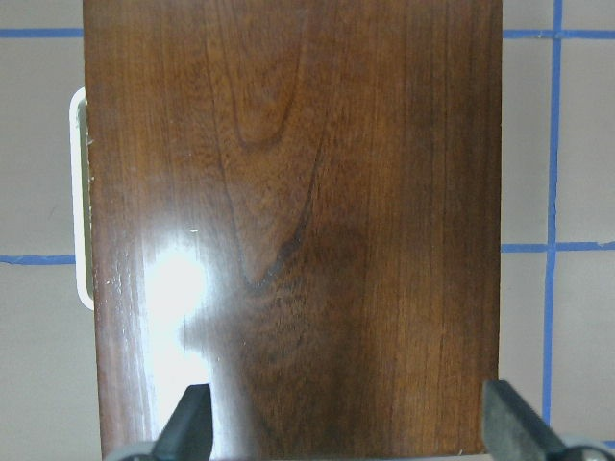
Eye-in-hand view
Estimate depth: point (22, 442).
about 49.7 centimetres
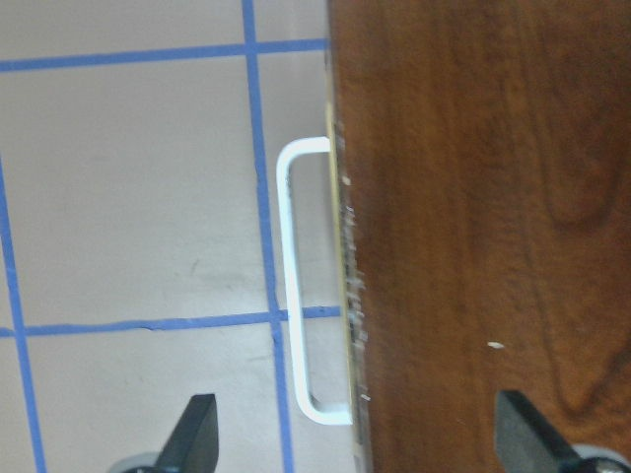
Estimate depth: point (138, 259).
about 41.4 centimetres
